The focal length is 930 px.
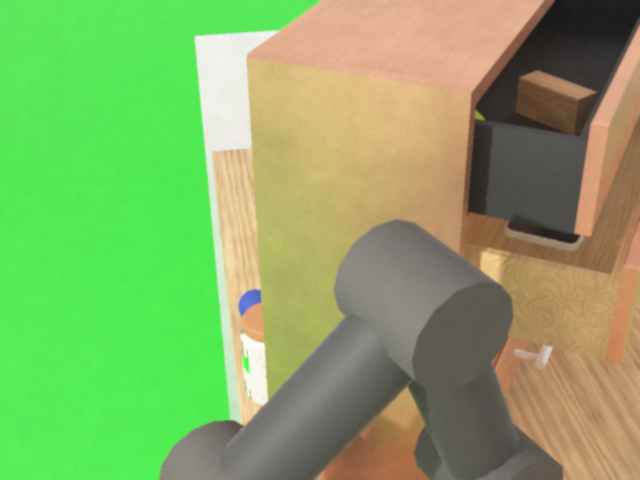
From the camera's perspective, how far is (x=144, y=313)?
2.336 meters

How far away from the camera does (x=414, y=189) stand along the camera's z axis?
0.707m

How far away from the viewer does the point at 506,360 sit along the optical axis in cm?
97.6

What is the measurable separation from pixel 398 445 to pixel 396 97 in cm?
34.3

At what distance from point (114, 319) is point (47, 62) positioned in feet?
6.027

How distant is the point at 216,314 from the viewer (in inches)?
91.62

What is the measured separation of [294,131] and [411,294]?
0.705ft

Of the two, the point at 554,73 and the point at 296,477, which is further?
the point at 554,73

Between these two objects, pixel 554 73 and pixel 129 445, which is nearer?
pixel 554 73

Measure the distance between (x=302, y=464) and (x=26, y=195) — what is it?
2.419m

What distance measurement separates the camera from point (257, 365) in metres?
1.008

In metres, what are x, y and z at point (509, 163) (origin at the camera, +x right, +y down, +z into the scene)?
(0.140, -0.057, 0.689)

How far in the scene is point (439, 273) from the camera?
0.568 m

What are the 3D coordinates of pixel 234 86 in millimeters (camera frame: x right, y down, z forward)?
(-140, -251, 1523)

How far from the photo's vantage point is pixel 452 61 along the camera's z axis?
0.699 m

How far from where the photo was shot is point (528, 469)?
693 millimetres

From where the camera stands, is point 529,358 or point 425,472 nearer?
point 425,472
